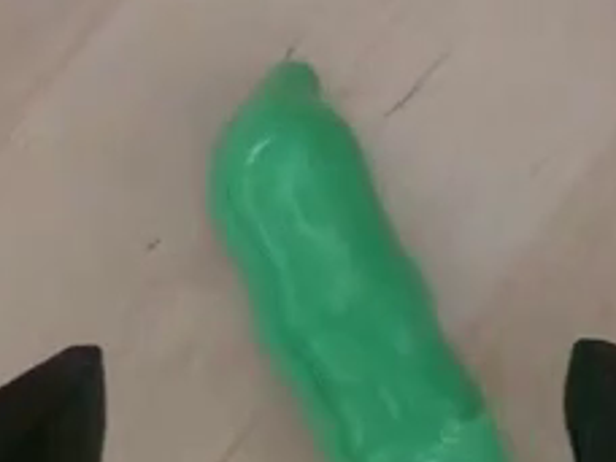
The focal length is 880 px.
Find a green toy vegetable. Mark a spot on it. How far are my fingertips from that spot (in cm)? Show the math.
Where the fingertips would meet: pixel (316, 386), depth ≈ 11.0 cm
Green toy vegetable: pixel (349, 333), depth ≈ 14.0 cm
Ahead = object depth - fingertip depth = 14.0 - 11.0 = 3.0 cm
Right of the fingertips ≈ 0.8 cm
Down from the fingertips ≈ -0.3 cm
Total distance = √(ahead² + right² + down²) = √(3.0² + 0.8² + (-0.3)²) = 3.1 cm
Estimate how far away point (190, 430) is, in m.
0.166
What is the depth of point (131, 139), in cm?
17.3
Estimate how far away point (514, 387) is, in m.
0.163
